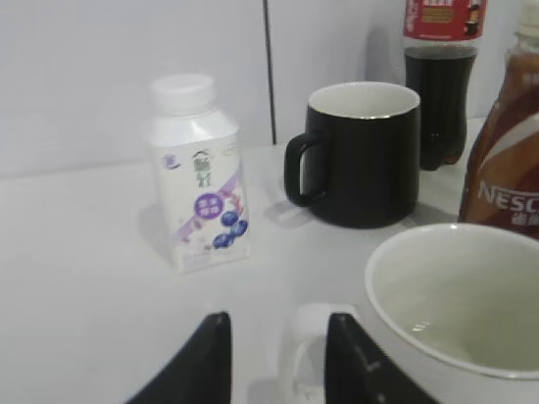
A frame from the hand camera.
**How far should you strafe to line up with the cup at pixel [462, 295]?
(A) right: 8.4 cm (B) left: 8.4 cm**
A

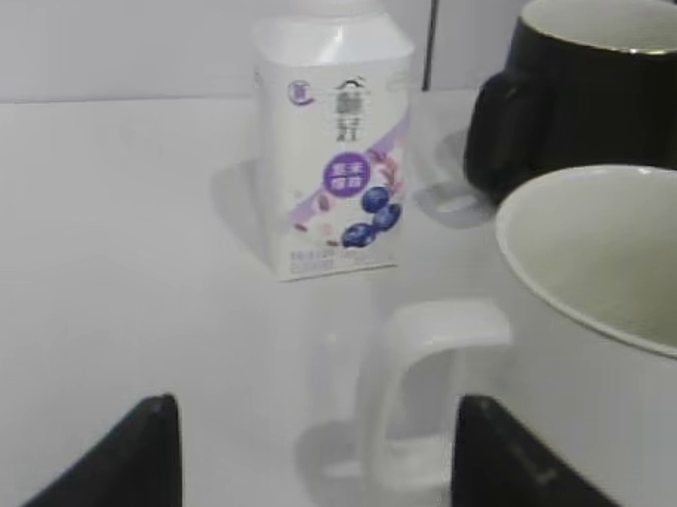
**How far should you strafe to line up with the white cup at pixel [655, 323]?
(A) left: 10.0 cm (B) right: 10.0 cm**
B

